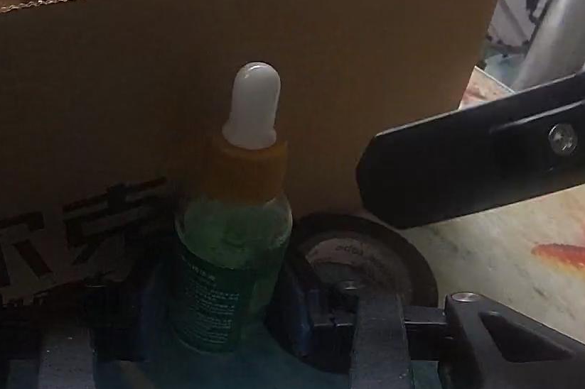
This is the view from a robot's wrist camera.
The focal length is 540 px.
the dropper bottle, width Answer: Just about 2.5 centimeters.
